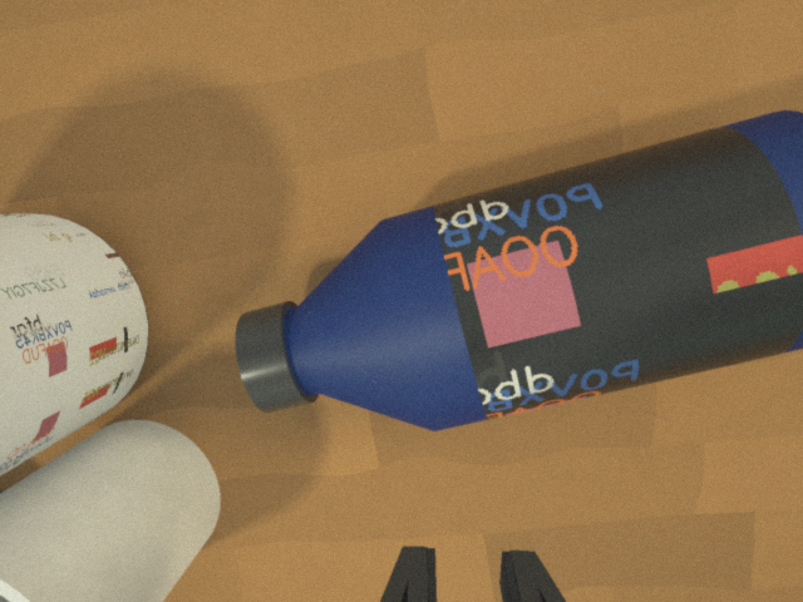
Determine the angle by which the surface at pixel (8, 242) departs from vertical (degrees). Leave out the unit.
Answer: 0
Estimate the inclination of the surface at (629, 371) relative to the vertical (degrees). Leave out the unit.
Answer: 49
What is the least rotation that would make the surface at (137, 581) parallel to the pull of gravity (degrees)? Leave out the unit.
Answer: 0
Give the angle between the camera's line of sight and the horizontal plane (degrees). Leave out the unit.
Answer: 79
